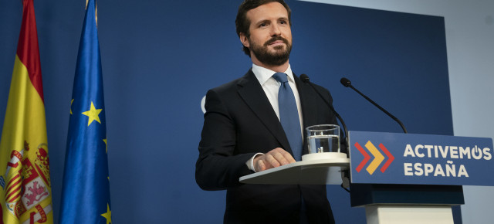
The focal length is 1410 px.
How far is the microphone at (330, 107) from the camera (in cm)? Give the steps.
Edge pixels: (300, 74), (348, 151)
Real span parallel to the image plane ≈ 25.9 cm
Span in pixels = sqrt((348 - 300)^2 + (151 - 74)^2) = 91 px
Depth = focal length * real span / span in pixels = 1410 * 25.9 / 91 = 401.3 cm
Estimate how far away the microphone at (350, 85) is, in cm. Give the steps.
Edge pixels: (340, 78), (407, 130)
Real span parallel to the image plane ≈ 24.3 cm
Span in pixels = sqrt((407 - 340)^2 + (130 - 78)^2) = 85 px
Depth = focal length * real span / span in pixels = 1410 * 24.3 / 85 = 403.1 cm
